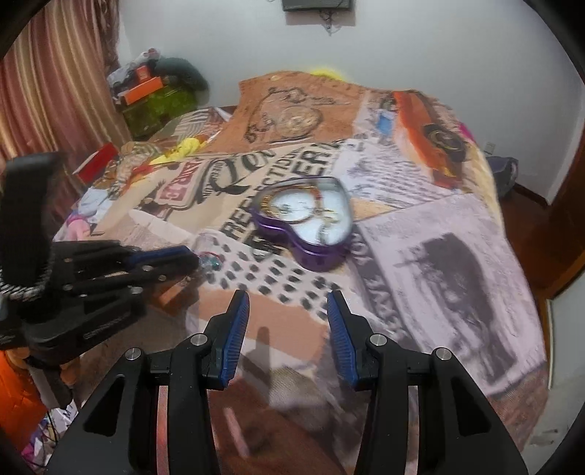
Prompt: The purple tin located at (307, 215) less wide than 20cm?
Response: Yes

Prompt: Please compute the straight-line distance between the bedspread located at (431, 271) and the purple tin located at (307, 215).
Response: 13.4cm

